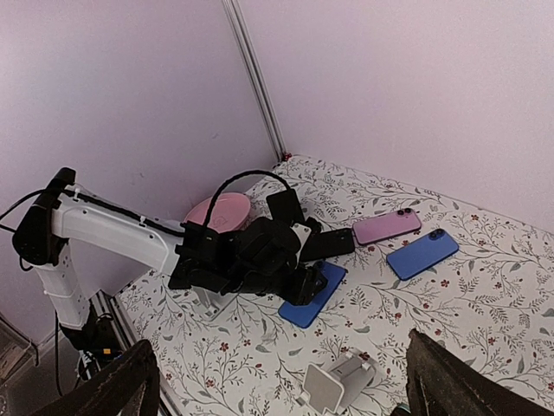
How far left or right of the fingertips is the dark blue phone at 300,315? [centimetres]
Answer: 4.1 to the right
I need the approach-axis distance from the fingertips to the dark blue phone at 300,315. [centimetres]
Answer: 31.7
